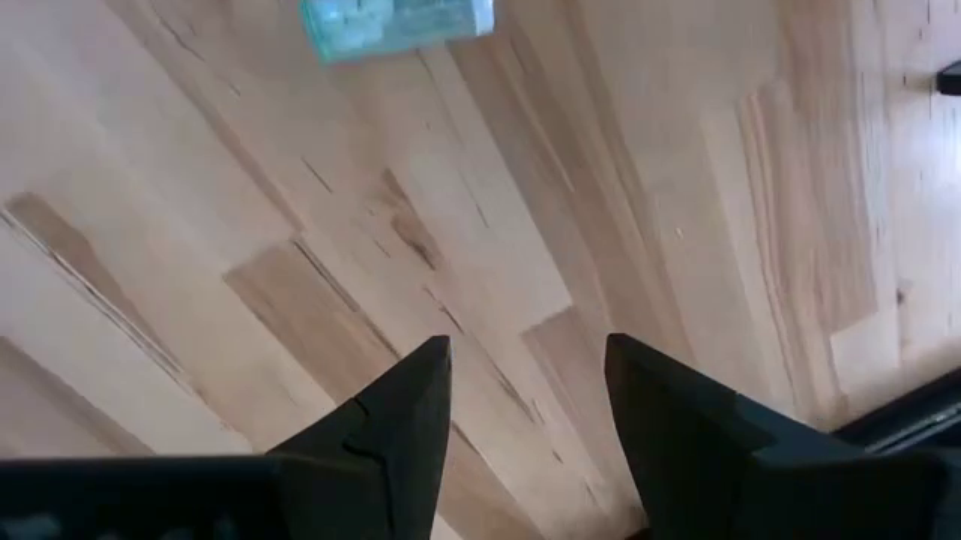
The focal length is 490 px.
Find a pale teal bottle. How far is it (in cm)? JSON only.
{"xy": [358, 29], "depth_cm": 16.8}
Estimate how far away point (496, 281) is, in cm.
23.7
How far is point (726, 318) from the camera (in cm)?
27.8
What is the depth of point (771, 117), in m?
0.227
